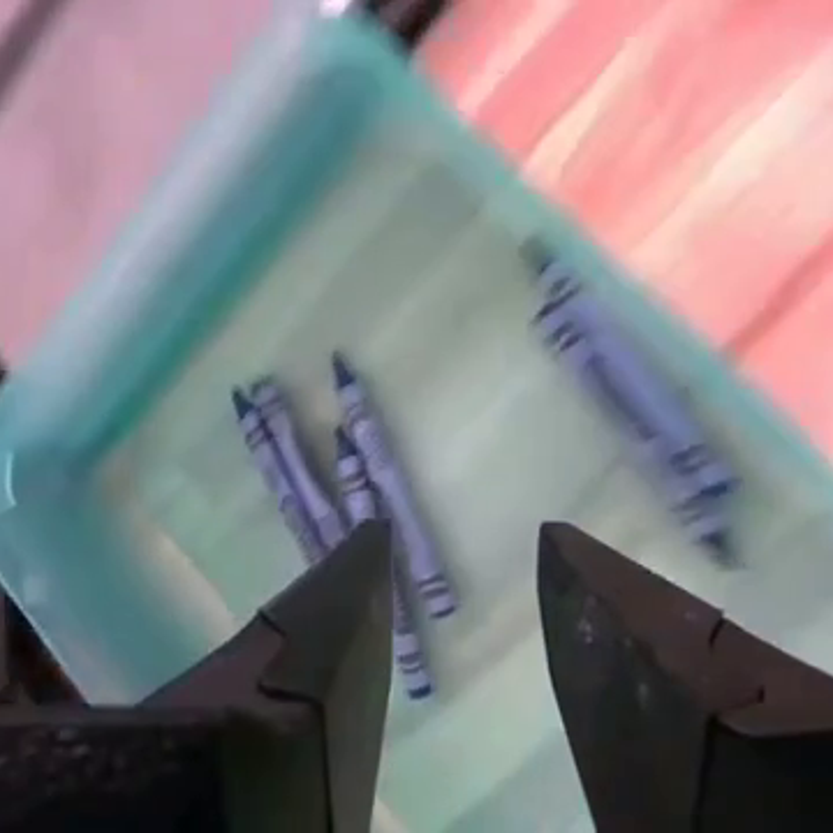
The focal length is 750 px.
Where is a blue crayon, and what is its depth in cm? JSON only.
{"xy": [359, 419], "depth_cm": 25.0}
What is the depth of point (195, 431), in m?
0.274
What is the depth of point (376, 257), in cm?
24.9
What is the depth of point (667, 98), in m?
0.217
